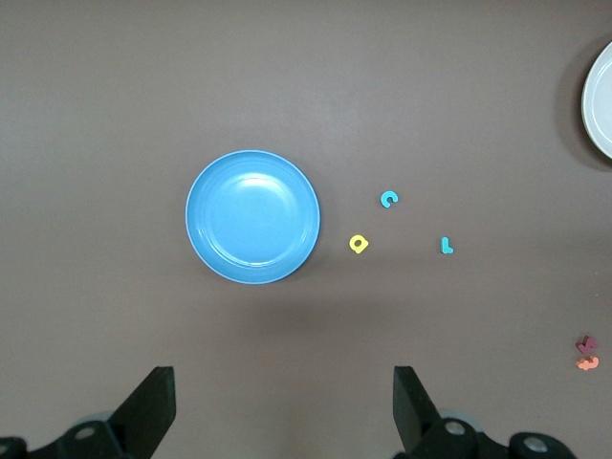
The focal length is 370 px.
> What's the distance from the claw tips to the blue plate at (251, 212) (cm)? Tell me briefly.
About 41.3 centimeters straight-line.
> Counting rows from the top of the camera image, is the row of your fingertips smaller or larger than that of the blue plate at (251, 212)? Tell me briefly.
The row number is larger for the fingertips.
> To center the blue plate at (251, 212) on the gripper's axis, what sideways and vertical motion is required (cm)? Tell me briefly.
It's 7.6 centimeters left and 5.9 centimeters up.
